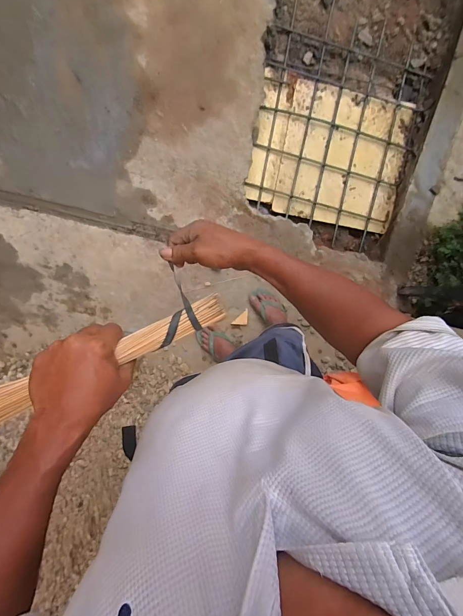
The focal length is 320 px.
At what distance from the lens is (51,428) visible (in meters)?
0.325

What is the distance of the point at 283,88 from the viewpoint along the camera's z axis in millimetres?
1471

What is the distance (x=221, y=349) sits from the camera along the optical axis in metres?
1.337

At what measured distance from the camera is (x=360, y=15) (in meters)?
1.466

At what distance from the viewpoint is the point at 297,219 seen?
4.999 ft

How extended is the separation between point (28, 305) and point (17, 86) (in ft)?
2.834

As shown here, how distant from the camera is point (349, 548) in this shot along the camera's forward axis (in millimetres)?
162

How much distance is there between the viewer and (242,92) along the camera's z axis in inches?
53.39

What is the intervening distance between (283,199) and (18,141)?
1.121 m

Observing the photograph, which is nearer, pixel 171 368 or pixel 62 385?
pixel 62 385

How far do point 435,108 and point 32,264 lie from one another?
1836 mm

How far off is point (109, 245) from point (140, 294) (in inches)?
9.49

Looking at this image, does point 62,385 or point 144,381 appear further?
point 144,381

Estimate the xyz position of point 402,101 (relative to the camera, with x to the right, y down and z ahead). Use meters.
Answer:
(0.775, -0.932, 1.474)

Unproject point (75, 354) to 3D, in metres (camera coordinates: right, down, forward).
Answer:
(-0.163, 0.050, 0.344)

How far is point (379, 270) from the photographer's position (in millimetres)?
1398

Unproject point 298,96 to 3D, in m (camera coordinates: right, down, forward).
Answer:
(0.303, -0.945, 1.475)

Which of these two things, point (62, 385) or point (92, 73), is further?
point (92, 73)

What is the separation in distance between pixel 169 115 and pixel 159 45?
26.9cm

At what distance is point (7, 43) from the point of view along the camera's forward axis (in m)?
1.325

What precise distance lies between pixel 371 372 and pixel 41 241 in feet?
4.669
